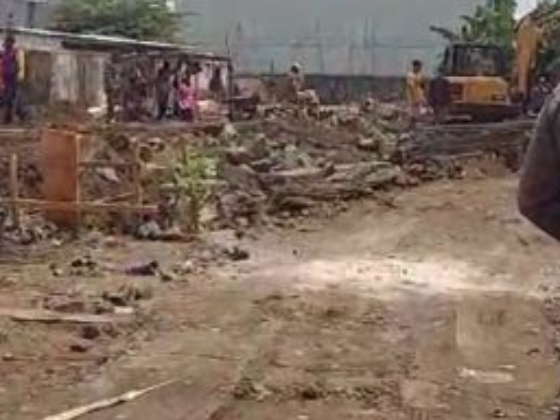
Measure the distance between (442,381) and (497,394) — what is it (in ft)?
1.41

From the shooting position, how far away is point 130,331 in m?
9.96

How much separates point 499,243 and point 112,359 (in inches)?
294

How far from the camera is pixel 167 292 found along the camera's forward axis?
466 inches

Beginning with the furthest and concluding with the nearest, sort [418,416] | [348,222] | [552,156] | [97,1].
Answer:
[97,1] > [348,222] > [418,416] > [552,156]

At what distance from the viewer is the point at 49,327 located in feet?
32.6

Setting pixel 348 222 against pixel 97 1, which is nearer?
pixel 348 222

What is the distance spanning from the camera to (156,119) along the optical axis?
98.5ft

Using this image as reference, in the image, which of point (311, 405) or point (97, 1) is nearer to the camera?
point (311, 405)

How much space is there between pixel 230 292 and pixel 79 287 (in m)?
1.21

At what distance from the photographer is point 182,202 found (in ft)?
50.2

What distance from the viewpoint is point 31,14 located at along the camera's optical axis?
54242 mm

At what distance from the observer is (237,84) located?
4196 cm

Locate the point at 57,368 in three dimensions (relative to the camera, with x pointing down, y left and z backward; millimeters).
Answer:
(935, 1310, -8707)

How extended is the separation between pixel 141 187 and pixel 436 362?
22.5ft

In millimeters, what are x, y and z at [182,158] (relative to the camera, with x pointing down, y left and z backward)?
(-578, 1090, -16384)

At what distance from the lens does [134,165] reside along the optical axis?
1570cm

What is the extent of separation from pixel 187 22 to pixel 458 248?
1965 inches

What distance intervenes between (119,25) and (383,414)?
43.8m

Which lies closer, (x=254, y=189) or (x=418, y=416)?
(x=418, y=416)

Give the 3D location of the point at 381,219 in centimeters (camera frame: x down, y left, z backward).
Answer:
(12, -125, -1783)

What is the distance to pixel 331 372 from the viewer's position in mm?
8721

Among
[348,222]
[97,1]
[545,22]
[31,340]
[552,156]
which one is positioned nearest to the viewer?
[552,156]
